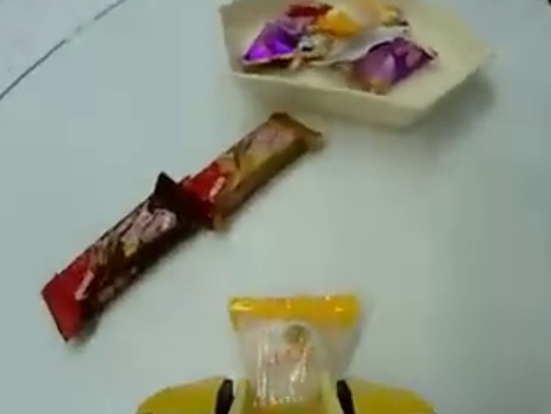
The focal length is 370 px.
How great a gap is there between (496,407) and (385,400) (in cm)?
8.2

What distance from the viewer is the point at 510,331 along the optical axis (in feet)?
0.458

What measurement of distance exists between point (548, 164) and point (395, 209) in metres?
0.127

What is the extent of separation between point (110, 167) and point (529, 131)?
0.291 meters

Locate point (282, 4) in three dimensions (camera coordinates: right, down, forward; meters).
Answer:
(0.006, -0.189, 0.305)

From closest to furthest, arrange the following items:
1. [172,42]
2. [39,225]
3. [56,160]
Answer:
[39,225] → [56,160] → [172,42]

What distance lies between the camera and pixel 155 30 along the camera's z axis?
0.333 metres

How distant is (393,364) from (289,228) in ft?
0.269

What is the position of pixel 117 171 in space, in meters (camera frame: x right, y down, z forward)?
(-0.099, -0.023, 0.216)

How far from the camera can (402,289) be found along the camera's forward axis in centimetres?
15.8

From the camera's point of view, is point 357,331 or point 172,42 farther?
point 172,42

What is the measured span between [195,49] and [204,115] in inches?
3.88

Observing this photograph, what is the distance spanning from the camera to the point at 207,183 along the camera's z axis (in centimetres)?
18.6

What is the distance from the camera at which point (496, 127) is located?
0.719 feet

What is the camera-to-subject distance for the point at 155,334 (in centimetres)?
15.3

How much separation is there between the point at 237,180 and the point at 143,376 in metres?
0.106

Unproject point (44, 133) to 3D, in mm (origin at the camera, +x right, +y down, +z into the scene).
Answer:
(-187, -62, 251)

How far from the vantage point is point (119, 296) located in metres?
0.165

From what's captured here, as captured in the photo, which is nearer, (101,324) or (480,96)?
(101,324)

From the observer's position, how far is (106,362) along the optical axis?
145 millimetres

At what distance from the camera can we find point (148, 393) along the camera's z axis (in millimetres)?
137

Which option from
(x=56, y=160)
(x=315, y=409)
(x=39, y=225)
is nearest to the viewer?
(x=315, y=409)

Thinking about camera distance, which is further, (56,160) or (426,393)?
(56,160)
